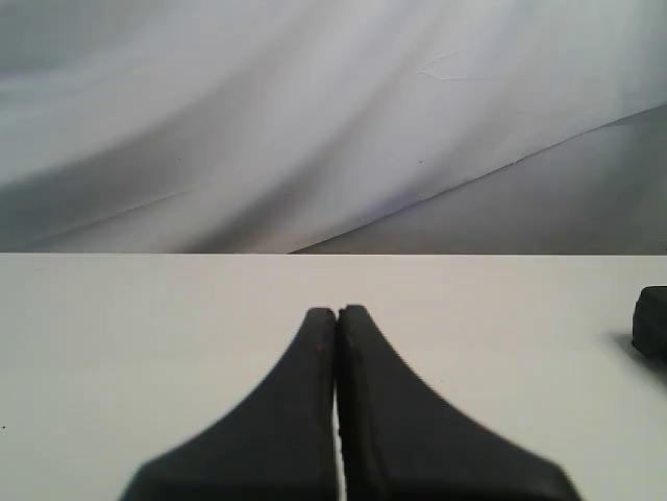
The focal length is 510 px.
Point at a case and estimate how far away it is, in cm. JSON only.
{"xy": [650, 321], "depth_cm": 45.6}
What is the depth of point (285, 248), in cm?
99.2
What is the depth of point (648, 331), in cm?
45.8
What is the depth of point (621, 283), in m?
0.640
